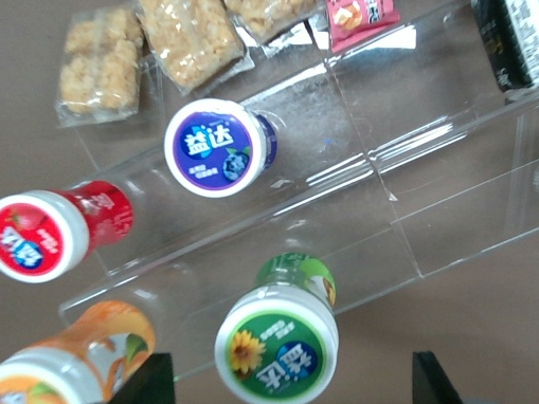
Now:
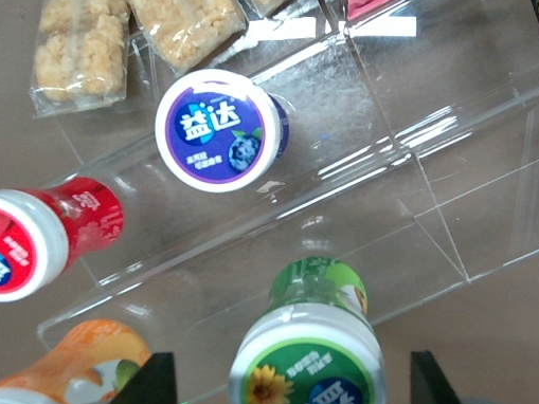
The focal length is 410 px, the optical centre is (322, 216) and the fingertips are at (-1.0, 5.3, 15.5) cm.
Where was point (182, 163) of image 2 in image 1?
[185, 173]
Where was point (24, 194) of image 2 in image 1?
[54, 194]
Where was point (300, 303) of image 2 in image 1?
[273, 285]
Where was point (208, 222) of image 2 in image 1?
[205, 222]
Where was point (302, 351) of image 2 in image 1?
[272, 320]
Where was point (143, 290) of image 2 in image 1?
[149, 277]
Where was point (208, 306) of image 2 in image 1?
[203, 292]
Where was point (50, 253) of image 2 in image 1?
[74, 243]
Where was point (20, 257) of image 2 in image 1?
[50, 246]
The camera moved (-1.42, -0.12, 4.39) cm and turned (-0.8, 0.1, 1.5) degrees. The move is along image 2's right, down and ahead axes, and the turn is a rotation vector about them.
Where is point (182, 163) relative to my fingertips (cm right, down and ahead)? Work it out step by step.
Same point in image 1: (185, 173)
Lens distortion: small
Corrected for the turn = (185, 173) rotated by (0.8, -0.1, -1.5) degrees = (183, 171)
Shift in y = 171 - 163 = 8 px, too small to triangulate
Estimated depth ≈ 18.6 cm
Right of the camera = (x - centre x) * depth / focal length = (182 - 322) * 18.6 / 410 = -6.4 cm
Down from the camera = (y - centre y) * depth / focal length = (163 - 216) * 18.6 / 410 = -2.4 cm
Offset = (right, down, depth) - fingertips = (-6.4, -2.4, 18.6) - (-1.0, 5.3, 15.5) = (-5.4, -7.7, 3.1) cm
Between the fingers? no
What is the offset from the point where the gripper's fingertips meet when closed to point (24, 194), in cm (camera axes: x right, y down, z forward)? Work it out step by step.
Same point in image 1: (54, 194)
Lens distortion: small
Corrected for the turn = (54, 194) rotated by (0.8, -0.1, -1.5) degrees = (52, 195)
Shift in x = 52 - 24 = 28 px
Pixels from centre = 52 - 322 = -270 px
Depth = (focal length * move right - pixels from centre * move ahead) / shift = (410 * (-1.42) - (-270) * 4.39) / 28 = (-582.2 - (-1185.3)) / 28 = 603.1 / 28 = 21.5 cm
Right of the camera ≈ -15.9 cm
Down from the camera ≈ -1.2 cm
Offset = (right, down, depth) - fingertips = (-15.9, -1.2, 21.5) - (-1.0, 5.3, 15.5) = (-14.9, -6.5, 6.0) cm
Between the fingers? no
